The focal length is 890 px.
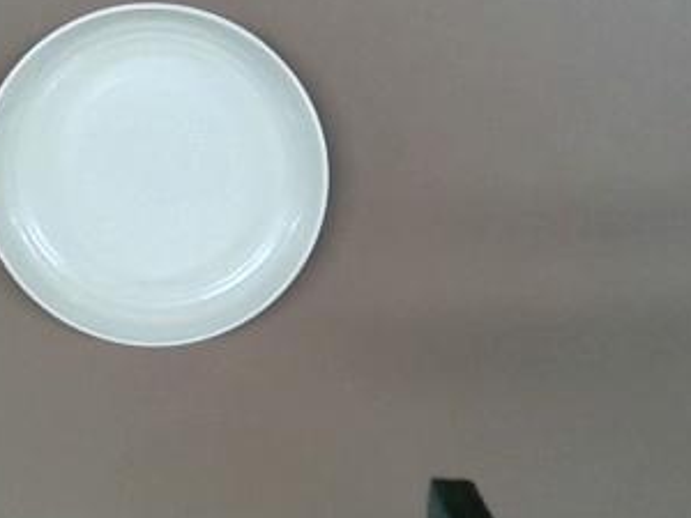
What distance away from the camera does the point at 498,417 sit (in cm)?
58.8

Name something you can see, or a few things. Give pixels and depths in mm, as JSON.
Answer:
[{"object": "beige plate", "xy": [153, 173], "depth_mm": 511}]

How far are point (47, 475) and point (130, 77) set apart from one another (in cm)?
25.9

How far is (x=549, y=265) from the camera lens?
0.565 metres

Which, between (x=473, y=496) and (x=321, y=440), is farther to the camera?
(x=321, y=440)

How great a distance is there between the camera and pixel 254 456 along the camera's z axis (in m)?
0.574

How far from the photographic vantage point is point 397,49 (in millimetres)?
516

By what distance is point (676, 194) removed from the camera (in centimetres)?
56.4

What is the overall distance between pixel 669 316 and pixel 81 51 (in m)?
0.392

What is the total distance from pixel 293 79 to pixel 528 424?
0.269 metres

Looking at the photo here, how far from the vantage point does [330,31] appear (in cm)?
50.8

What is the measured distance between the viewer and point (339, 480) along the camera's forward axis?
58.6 centimetres

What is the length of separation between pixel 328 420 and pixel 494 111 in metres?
0.216

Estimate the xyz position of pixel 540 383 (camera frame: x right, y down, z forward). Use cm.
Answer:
(11.9, 7.6, 58.6)

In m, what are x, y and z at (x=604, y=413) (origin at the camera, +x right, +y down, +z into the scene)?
(0.161, 0.096, 0.597)

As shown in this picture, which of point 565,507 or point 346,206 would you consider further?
point 565,507

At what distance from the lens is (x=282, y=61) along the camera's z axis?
48.6 cm
